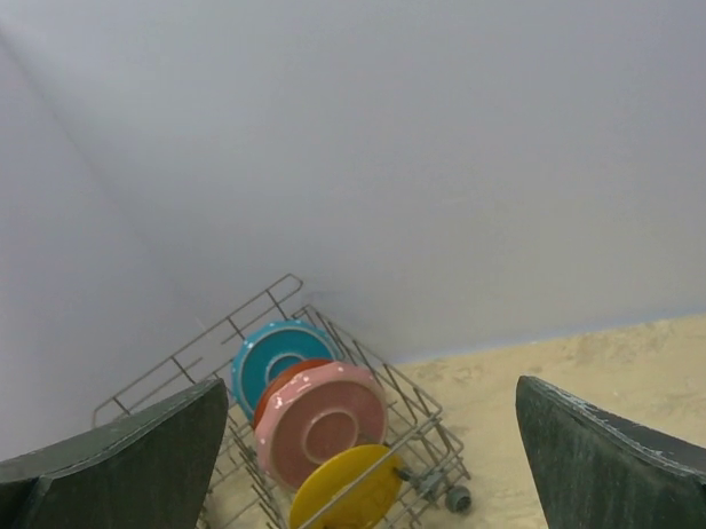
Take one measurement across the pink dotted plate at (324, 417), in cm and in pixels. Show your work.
Physical size ≈ 17.8 cm
Edges: (258, 453), (379, 385)
Size in pixels = √((379 − 258)² + (453 − 385)²) = 139 px
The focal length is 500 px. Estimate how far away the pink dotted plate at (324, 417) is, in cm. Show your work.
Distance = focal length × physical size ÷ size in pixels = 500 × 17.8 ÷ 139 = 64.0 cm
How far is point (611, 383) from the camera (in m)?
0.711
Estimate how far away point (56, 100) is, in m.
0.921
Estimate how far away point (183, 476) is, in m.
0.110
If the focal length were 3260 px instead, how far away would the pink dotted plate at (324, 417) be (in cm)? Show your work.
Distance = focal length × physical size ÷ size in pixels = 3260 × 17.8 ÷ 139 = 417.5 cm
